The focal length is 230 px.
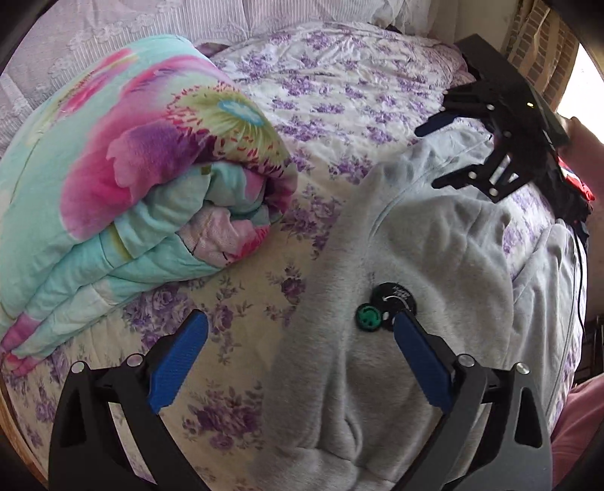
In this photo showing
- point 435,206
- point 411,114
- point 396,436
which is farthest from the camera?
point 411,114

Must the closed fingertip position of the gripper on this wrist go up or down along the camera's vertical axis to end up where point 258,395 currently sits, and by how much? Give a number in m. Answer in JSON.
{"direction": "down", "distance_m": 0.070}

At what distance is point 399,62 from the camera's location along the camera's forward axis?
396 mm

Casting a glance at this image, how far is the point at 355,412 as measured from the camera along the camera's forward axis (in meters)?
0.13

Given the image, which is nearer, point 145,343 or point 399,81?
point 145,343

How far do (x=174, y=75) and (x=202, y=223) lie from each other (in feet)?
0.46

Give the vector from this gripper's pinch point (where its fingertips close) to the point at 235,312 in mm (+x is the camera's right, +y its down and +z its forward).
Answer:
(-48, 13, 34)

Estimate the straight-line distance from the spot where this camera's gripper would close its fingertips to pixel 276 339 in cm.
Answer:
4.6

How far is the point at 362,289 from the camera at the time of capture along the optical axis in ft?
0.58

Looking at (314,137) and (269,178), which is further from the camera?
(314,137)

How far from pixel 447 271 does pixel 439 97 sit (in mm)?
543

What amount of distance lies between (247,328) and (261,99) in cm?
33.3

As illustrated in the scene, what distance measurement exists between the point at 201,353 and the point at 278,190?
0.447 ft

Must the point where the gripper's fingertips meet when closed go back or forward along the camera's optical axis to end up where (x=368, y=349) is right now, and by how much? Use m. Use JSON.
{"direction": "forward", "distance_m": 0.025}

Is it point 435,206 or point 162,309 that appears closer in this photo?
point 162,309

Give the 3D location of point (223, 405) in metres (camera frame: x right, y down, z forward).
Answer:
(-0.054, 0.113, 0.132)

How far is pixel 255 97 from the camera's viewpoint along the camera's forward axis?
0.31 m

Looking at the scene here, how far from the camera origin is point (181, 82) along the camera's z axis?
132 millimetres

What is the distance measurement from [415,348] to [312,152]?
0.24 m

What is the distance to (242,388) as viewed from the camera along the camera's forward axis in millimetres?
140

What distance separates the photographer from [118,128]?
99 mm

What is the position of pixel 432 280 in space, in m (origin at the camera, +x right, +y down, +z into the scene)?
(0.118, 0.028, 0.180)

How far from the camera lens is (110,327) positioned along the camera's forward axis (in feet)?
0.46

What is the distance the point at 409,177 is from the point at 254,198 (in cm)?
18.1

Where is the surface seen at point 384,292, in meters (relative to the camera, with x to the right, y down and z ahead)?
(0.065, 0.033, 0.166)

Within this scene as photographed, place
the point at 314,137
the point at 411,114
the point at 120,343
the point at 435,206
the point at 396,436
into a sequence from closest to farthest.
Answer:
the point at 396,436 < the point at 120,343 < the point at 435,206 < the point at 314,137 < the point at 411,114

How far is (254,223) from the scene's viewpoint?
6.66 inches
